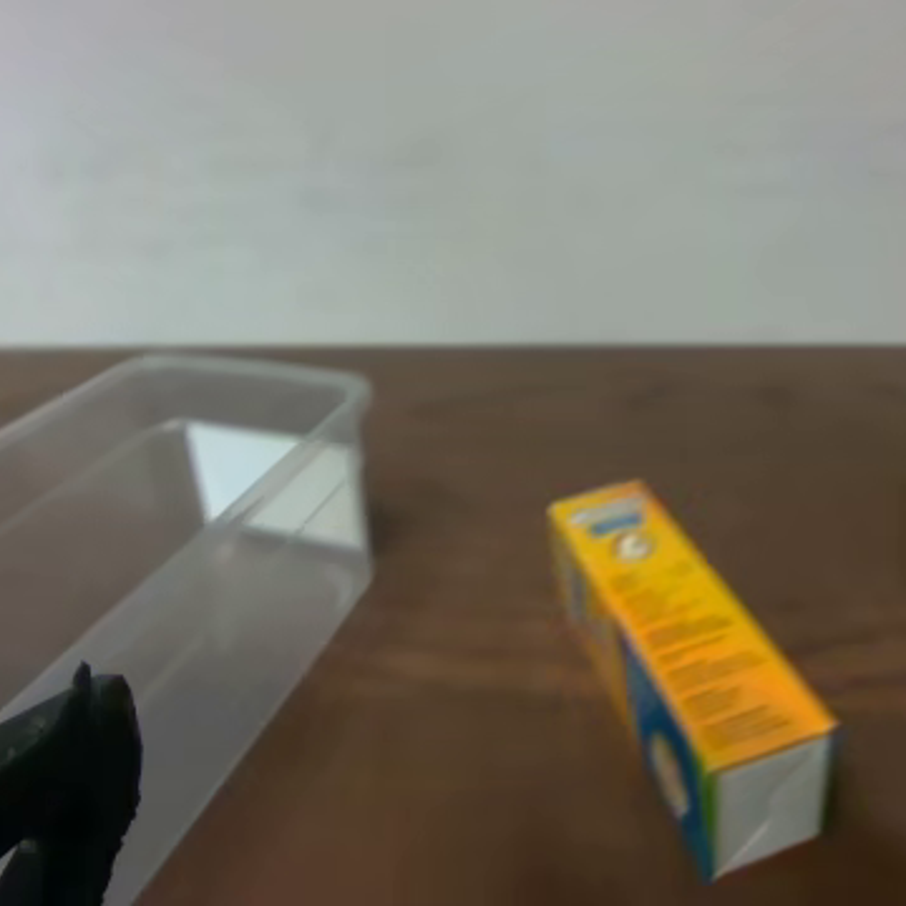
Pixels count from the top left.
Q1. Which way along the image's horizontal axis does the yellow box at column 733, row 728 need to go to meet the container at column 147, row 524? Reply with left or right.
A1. left

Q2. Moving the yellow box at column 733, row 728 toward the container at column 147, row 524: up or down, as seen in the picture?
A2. up

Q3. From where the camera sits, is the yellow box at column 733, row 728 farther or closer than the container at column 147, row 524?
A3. closer

